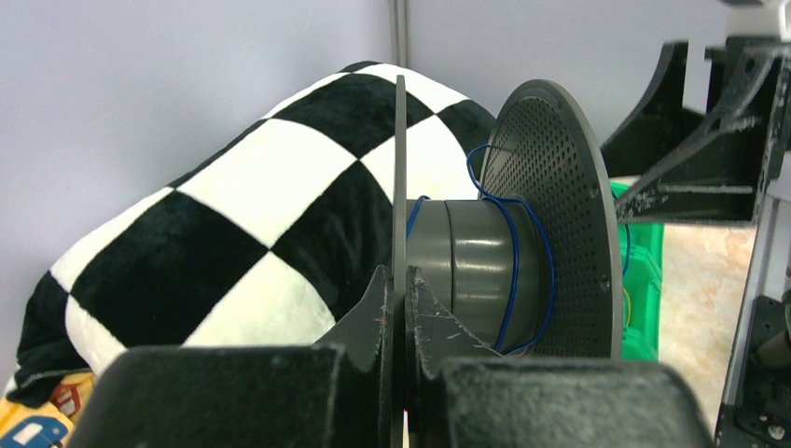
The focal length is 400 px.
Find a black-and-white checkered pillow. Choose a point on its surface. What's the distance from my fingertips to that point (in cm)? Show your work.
Where the fingertips would meet: at (402, 276), depth: about 14.9 cm
Black-and-white checkered pillow: at (234, 261), depth: about 40.0 cm
Forward = object depth - fingertip depth = 40.0 - 14.9 = 25.1 cm
Right of the fingertips: about -16.7 cm
Down from the fingertips: about 1.8 cm
Distance = sqrt(forward^2 + right^2 + down^2) = sqrt(25.1^2 + (-16.7)^2 + 1.8^2) = 30.2 cm
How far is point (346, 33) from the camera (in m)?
0.754
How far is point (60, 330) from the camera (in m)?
0.463
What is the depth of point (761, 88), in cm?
21.4
